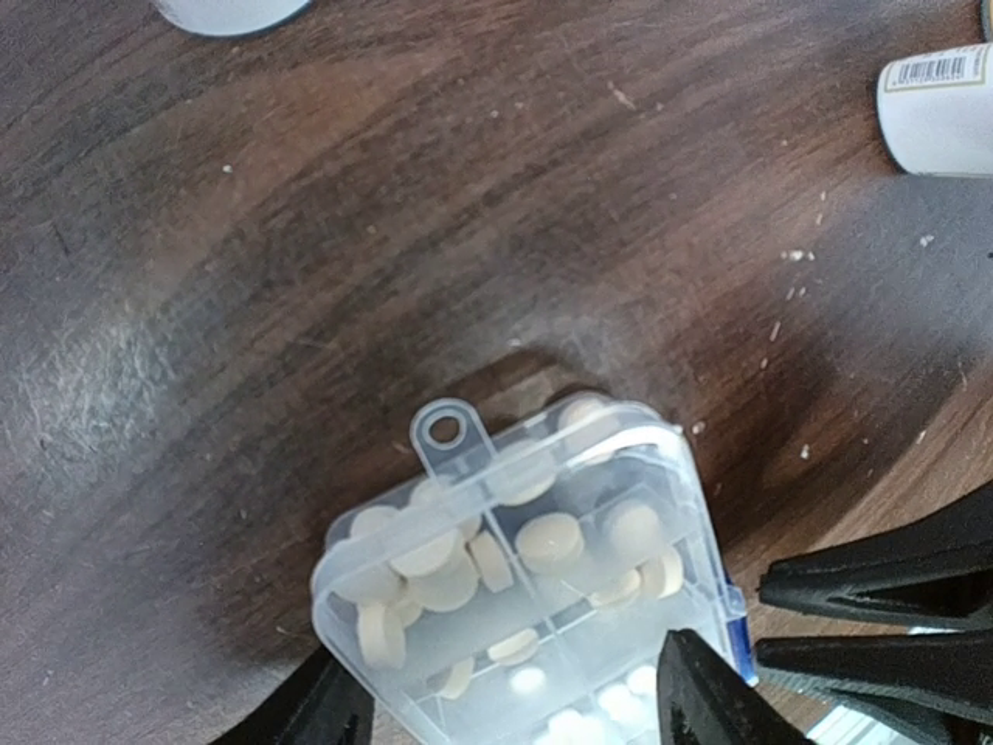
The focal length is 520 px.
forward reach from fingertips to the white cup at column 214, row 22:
1.3 centimeters
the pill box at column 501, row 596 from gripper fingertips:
1.8 centimeters
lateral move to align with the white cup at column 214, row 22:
4.7 centimeters left
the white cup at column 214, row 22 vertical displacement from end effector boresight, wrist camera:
11.4 centimeters up
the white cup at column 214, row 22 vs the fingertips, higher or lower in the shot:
higher
